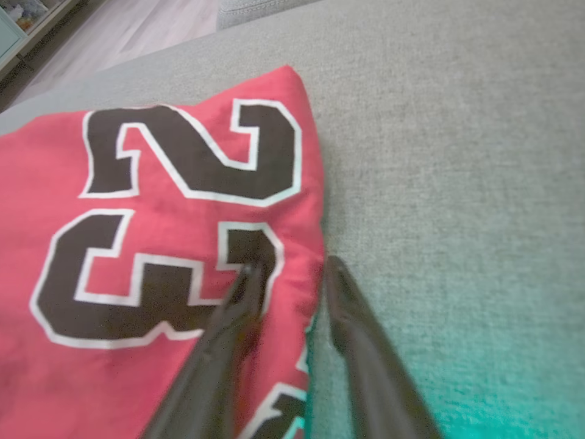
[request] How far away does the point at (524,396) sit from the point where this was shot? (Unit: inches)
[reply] 2.6 in from the camera.
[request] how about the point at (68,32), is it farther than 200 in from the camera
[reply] no
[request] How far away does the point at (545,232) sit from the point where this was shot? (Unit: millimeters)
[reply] The camera is 84 mm from the point at (545,232).
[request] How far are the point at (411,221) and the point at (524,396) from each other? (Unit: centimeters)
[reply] Just about 5.4 cm.
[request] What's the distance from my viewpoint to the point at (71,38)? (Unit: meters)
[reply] Around 2.031 m.
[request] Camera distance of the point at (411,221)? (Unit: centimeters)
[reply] Approximately 9.8 cm.
